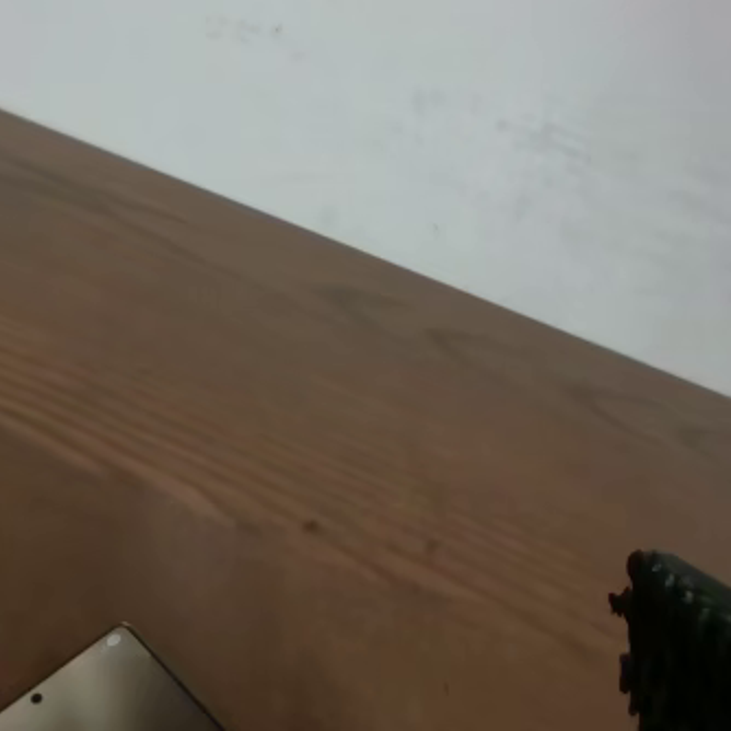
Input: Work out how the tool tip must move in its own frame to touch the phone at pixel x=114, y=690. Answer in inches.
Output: 2.7 left; 5.6 down; 3.6 forward
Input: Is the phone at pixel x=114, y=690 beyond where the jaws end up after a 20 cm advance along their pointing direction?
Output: no
